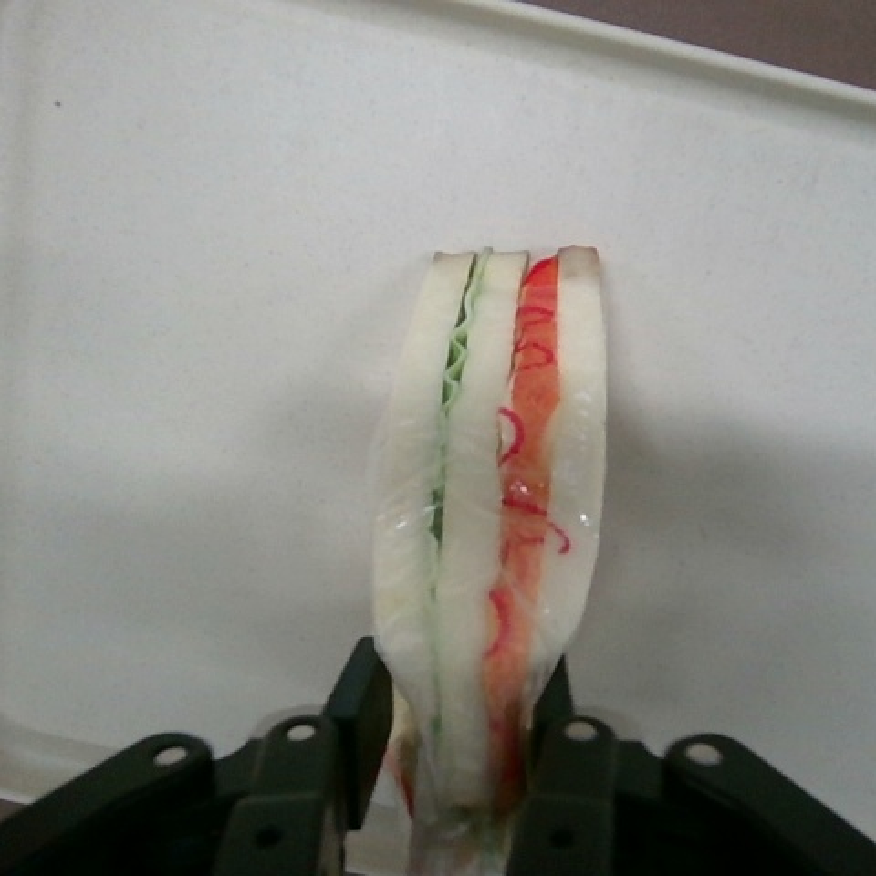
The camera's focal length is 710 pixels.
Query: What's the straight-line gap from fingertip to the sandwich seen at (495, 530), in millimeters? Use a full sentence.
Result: The distance separating the sandwich seen at (495, 530) from the fingertips is 42 millimeters.
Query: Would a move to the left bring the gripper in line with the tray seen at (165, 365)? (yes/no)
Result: yes
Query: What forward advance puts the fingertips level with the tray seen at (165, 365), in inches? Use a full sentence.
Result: The approach depth from the fingertips to the tray seen at (165, 365) is about 2.3 inches.
